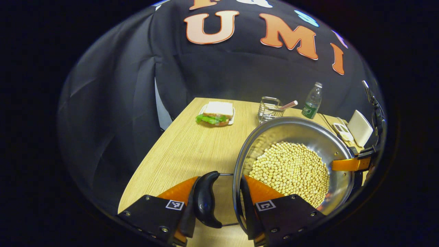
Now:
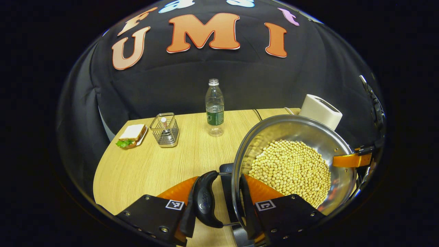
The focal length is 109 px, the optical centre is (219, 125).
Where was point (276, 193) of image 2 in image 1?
on the gripper
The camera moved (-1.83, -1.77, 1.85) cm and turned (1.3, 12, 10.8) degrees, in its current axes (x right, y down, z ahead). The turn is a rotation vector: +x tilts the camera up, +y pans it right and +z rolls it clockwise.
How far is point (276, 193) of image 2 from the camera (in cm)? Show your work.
Same point in image 1: it moves with the camera, so can't triangulate
Estimated depth ≈ 7.5 cm
